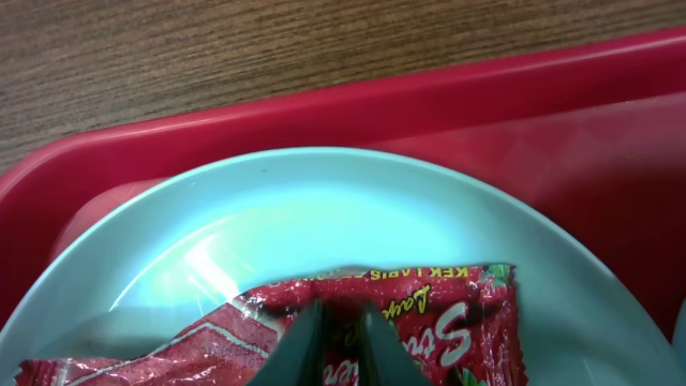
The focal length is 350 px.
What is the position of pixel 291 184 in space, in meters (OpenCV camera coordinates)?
(-0.014, -0.002, 0.093)

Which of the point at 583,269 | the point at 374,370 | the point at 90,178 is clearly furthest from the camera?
the point at 90,178

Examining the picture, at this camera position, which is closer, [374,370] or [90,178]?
[374,370]

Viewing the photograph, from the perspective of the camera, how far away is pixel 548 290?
0.283 ft

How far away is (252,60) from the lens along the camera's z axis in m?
0.111

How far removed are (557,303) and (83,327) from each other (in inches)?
4.97

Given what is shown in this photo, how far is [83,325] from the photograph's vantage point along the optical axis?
0.095 meters

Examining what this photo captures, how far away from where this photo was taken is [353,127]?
9.7cm

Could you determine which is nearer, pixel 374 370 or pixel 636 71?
pixel 374 370

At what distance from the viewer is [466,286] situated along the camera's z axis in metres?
0.087

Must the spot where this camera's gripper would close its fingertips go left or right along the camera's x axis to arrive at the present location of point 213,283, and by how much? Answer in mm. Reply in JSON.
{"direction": "left", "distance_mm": 36}

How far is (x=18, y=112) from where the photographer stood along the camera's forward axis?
0.115 meters

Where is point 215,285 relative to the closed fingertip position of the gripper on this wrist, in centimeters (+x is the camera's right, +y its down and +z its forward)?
(-3.5, -0.8, 0.2)

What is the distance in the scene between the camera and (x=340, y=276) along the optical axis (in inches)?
3.61

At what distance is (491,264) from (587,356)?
0.033 m

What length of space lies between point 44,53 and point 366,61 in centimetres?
10.8

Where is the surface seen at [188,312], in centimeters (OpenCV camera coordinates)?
(-4.4, 3.3, 9.7)

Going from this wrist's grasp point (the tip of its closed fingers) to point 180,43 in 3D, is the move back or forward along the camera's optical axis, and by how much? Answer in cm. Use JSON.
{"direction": "forward", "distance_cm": 1.8}

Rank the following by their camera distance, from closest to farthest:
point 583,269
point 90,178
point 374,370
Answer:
point 374,370, point 583,269, point 90,178

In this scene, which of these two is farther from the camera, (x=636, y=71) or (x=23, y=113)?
(x=23, y=113)

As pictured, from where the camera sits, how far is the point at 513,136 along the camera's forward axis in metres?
0.101

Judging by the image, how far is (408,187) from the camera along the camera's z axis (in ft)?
0.292

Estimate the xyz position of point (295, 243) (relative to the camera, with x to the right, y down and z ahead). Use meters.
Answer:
(-0.014, 0.014, 0.098)

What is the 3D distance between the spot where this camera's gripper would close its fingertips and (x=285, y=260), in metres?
0.022

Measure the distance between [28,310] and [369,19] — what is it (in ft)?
0.406

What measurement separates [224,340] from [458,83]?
9.0cm

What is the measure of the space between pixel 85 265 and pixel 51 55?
0.077 meters
